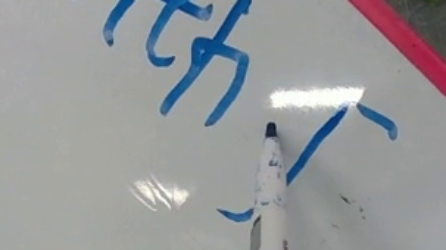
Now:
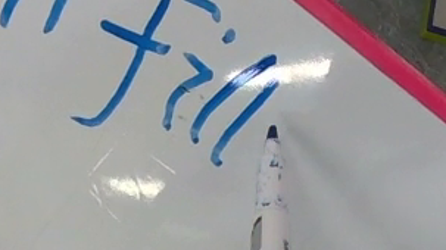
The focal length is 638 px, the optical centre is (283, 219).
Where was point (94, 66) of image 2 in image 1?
[252, 165]
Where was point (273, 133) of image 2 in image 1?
moved
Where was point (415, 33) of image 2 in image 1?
out of view
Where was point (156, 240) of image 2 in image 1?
out of view
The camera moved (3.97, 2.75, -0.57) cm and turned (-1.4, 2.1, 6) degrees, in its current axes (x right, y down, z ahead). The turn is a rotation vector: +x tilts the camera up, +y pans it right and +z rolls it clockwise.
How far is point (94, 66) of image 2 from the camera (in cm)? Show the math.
Same point in image 1: (252, 165)
Lens distortion: small
Corrected for the turn = (252, 165) rotated by (1.4, -2.1, -6) degrees = (222, 154)
Disparity in x = 222 - 94 = 128 px
Pixels from centre = 222 - 283 = -61 px
Depth = (focal length × move right - pixels from centre × move ahead) / disparity = (638 × 3.97 - (-61) × (-0.57)) / 128 = (2532.86 - 34.77) / 128 = 2498.09 / 128 = 19.5 cm
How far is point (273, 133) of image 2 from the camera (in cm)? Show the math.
Same point in image 1: it moved, so can't triangulate
Depth by eye ≈ 18.8 cm
